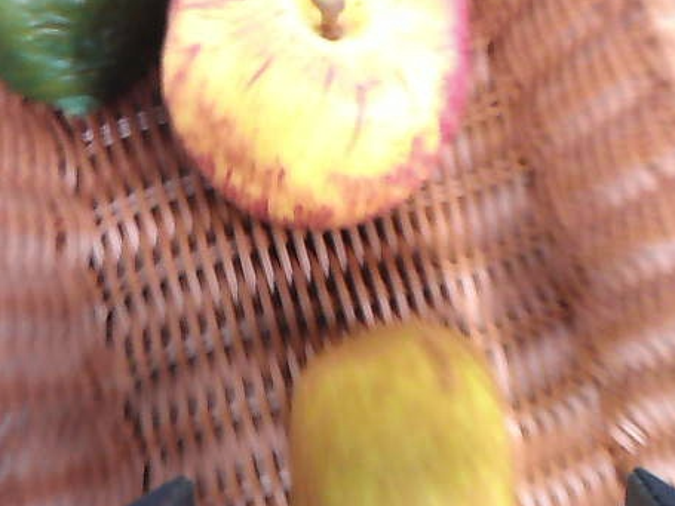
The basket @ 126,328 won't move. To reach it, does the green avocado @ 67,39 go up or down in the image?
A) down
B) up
A) down
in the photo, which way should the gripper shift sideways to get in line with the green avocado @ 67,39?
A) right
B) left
B) left
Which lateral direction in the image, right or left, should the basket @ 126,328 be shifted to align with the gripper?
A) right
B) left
A) right
